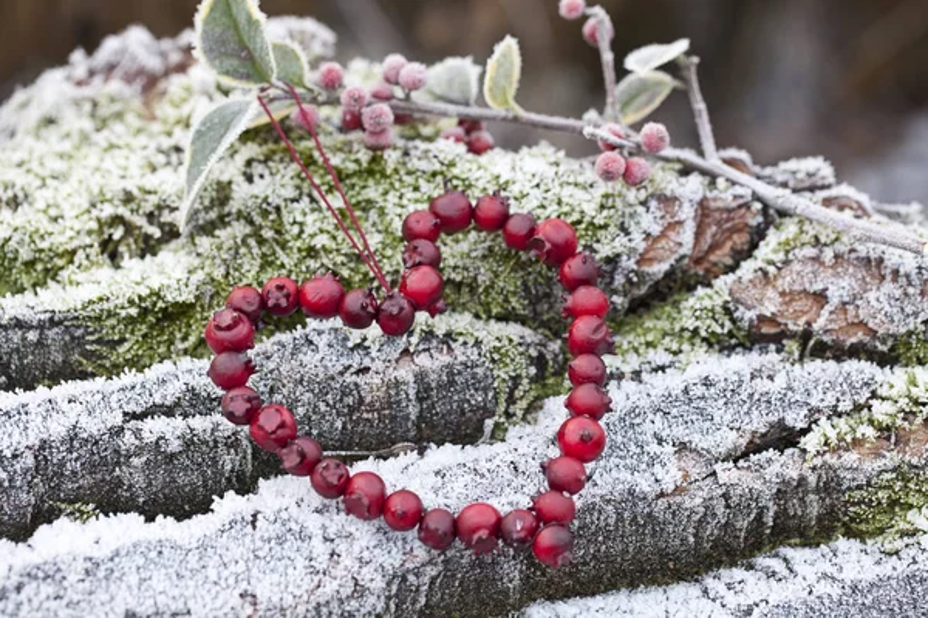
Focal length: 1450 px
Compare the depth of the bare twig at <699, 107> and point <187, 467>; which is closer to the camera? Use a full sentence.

Out of the bare twig at <699, 107> and point <187, 467>, closest to the camera is point <187, 467>.

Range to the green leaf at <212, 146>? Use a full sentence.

The distance from the camera to the green leaf at <212, 146> is 355mm.

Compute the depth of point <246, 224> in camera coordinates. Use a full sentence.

The distance between the camera and point <246, 224> comes out to 374mm.

